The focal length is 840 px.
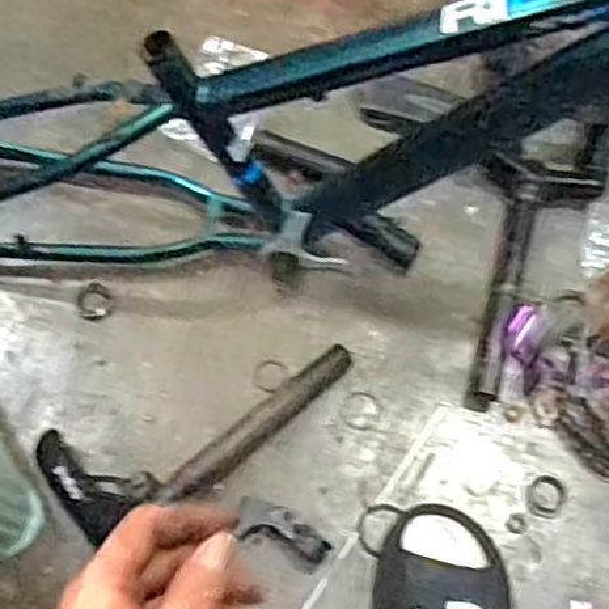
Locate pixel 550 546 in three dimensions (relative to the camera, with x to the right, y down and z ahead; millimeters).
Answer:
(230, 227, 788)

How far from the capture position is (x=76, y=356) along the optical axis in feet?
2.816

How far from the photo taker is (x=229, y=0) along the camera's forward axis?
1034mm

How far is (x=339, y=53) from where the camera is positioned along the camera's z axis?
63.5 cm

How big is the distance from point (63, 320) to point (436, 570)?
1.471 ft

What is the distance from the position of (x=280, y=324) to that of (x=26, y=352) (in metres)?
0.263

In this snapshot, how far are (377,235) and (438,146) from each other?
18.8cm

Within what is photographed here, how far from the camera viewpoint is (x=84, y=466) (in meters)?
0.799

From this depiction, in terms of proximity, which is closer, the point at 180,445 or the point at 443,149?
the point at 443,149

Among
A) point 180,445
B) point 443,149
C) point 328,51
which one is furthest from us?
point 180,445

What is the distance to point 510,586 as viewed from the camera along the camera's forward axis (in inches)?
30.37

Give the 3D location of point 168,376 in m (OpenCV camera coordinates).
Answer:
(-0.141, 0.074, 0.856)

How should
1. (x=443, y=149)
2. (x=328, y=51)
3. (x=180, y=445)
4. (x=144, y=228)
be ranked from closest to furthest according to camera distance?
(x=328, y=51), (x=443, y=149), (x=180, y=445), (x=144, y=228)

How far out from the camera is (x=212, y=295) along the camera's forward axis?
88.8 cm

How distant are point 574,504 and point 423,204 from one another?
344mm

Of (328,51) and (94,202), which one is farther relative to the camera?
(94,202)

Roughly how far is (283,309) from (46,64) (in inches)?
17.88

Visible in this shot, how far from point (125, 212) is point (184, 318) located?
13.4 centimetres

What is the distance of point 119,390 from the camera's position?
2.781 ft

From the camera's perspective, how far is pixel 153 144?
35.89 inches

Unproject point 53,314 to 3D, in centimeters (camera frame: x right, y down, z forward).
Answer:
(-26.5, 1.1, 87.3)

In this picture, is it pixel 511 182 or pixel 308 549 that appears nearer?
pixel 308 549

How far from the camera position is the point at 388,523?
2.588 ft
